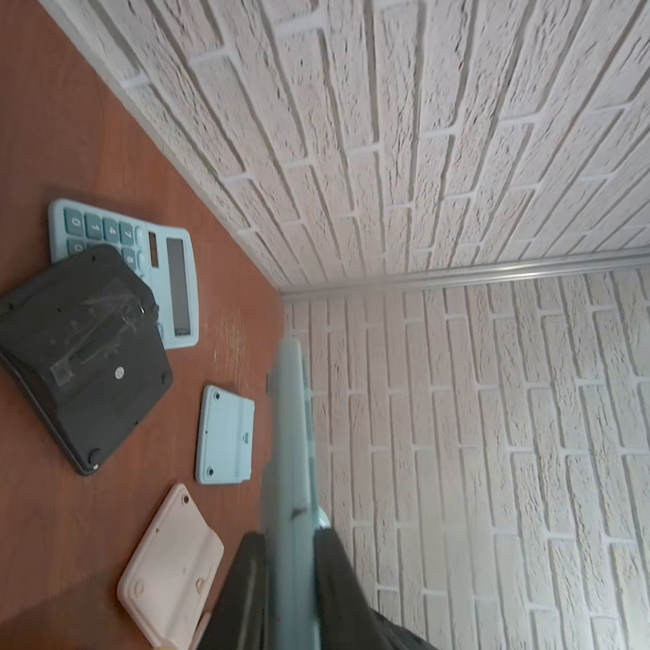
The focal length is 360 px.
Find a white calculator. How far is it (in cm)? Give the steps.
Location: (153, 247)
Edges: (57, 199), (198, 306)
Size in the image = sqrt((198 - 57)**2 + (306 - 199)**2) = 177 px
Physical size ~ 16.1 cm
Distance = focal length * physical size / size in the image = 360 * 16.1 / 177 = 32.7 cm
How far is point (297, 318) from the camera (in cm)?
92.0
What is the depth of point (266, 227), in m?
0.661
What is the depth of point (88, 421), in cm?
28.1
